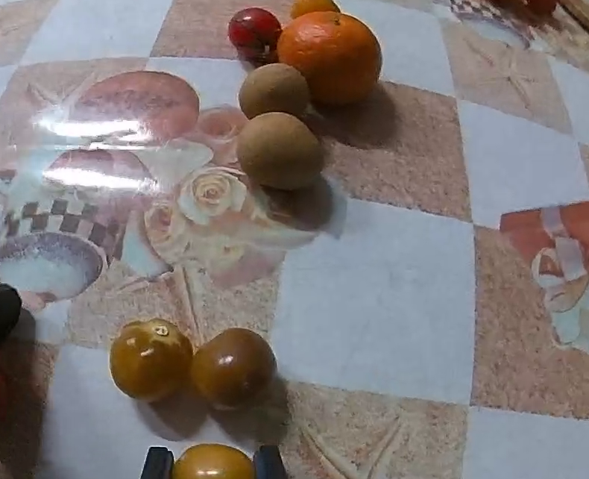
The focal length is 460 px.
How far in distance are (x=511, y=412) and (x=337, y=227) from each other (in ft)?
0.277

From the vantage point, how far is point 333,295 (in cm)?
14.2

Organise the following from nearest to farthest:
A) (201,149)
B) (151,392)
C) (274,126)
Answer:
(151,392)
(274,126)
(201,149)

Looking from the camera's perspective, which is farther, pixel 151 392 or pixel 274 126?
pixel 274 126

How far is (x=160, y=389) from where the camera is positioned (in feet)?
0.365

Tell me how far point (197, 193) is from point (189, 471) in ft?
0.298

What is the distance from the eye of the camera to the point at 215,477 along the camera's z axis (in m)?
0.099

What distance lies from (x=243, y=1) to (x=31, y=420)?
0.670 feet

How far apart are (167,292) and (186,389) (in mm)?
31

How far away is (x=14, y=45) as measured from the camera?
0.619 ft

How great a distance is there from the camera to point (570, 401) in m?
0.135

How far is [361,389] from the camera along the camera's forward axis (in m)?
0.130

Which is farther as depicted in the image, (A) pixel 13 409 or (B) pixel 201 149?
(B) pixel 201 149

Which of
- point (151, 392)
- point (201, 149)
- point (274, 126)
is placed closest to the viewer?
point (151, 392)

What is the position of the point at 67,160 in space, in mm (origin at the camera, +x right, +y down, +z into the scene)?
(-83, -33, 157)

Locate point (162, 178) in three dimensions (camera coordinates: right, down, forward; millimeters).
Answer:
(-45, -22, 156)

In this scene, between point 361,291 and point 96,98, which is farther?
point 96,98

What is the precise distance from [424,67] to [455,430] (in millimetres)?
151

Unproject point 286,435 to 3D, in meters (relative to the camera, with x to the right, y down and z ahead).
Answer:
(-0.001, 0.055, 0.122)

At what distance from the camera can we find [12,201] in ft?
0.487

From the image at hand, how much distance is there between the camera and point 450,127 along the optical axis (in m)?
0.179

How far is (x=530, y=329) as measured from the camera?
0.145 m

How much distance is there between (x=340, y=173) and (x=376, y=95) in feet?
0.148
